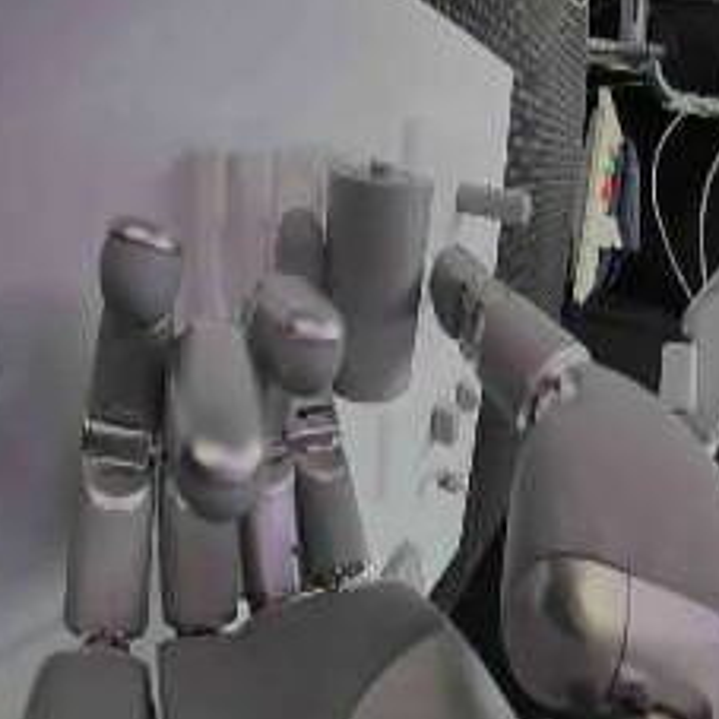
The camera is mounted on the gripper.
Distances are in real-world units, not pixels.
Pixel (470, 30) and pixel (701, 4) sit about 1.117 metres from each other.
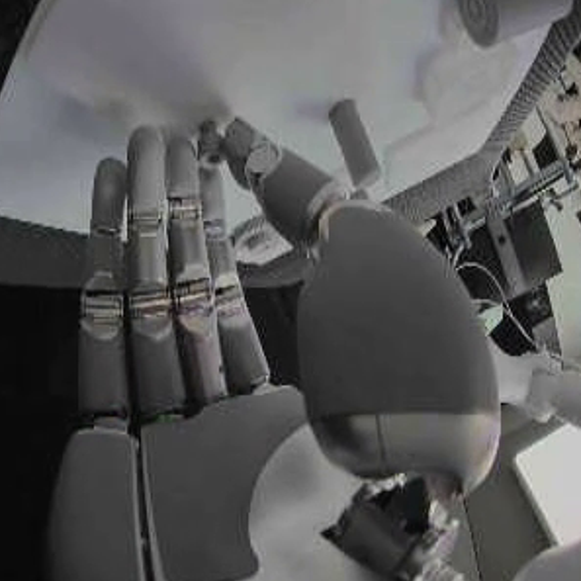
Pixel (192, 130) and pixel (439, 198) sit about 0.551 metres from each other.
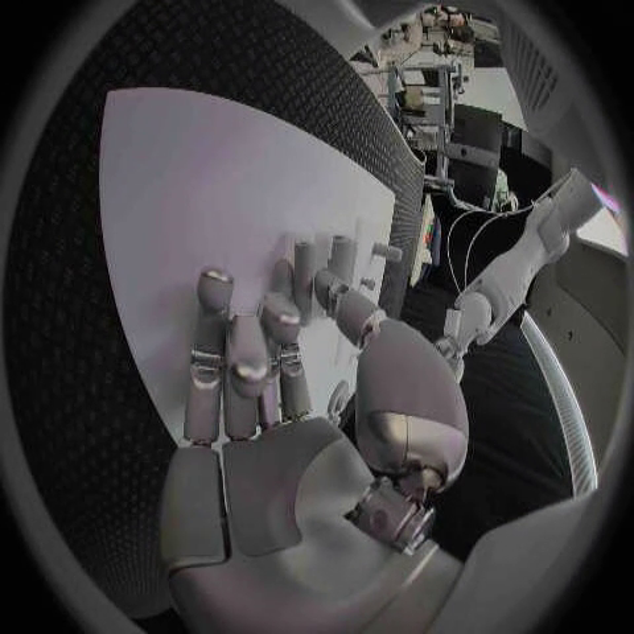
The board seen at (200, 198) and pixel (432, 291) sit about 2.281 metres from each other.
